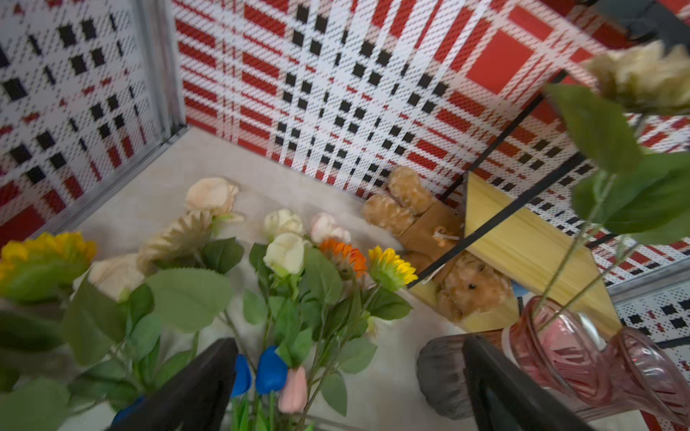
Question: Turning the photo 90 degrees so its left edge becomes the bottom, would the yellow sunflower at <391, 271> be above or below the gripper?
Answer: Above

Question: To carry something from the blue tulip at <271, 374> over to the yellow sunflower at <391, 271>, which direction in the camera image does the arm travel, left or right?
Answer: Right

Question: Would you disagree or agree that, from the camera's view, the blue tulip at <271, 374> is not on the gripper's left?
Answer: Disagree

